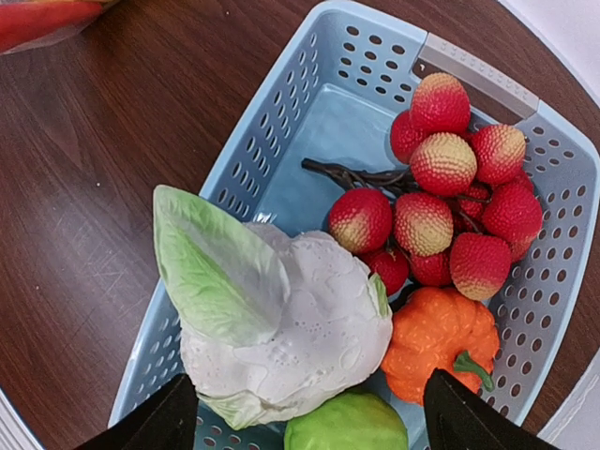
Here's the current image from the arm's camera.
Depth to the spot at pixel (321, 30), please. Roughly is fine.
About 0.16 m from the camera.
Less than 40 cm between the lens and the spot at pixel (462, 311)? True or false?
true
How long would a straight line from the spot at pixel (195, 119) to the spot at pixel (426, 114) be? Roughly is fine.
Roughly 0.17 m in a straight line.
